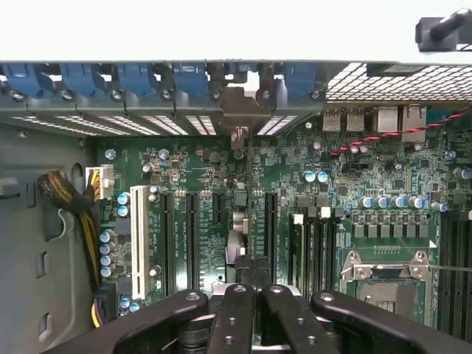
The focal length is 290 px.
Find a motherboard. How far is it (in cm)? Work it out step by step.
Position in the image: (346, 223)
Endpoints: (100, 210), (441, 222)
Apparent size = sqrt((441 - 100)**2 + (222 - 210)**2) = 341 px
True size ~ 27.5 cm
Distance from the camera = focal length * true size / apparent size = 290 * 27.5 / 341 = 23.4 cm
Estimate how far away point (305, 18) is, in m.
0.078
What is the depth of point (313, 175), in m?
0.223
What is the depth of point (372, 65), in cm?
9.8
